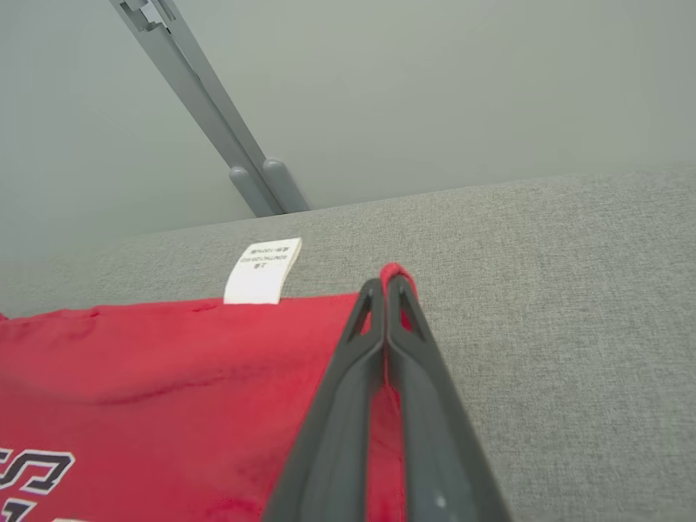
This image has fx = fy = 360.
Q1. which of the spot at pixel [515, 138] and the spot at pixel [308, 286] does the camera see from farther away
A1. the spot at pixel [515, 138]

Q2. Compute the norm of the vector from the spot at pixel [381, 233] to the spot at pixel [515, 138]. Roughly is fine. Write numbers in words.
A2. forty centimetres

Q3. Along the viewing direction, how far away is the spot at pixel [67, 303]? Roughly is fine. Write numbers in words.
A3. thirty-two centimetres

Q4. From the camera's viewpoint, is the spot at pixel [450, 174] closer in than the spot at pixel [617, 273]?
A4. no

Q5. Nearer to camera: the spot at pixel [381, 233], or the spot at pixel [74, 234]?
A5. the spot at pixel [381, 233]

